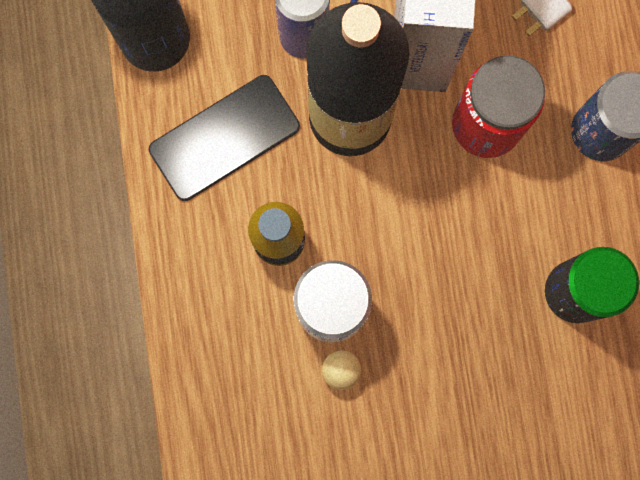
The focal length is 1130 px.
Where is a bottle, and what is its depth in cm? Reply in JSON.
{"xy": [277, 233], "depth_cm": 106.1}
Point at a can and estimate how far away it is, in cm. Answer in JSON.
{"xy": [592, 285], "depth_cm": 105.3}
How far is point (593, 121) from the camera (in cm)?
110.1
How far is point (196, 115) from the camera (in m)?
1.189
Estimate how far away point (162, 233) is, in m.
1.181
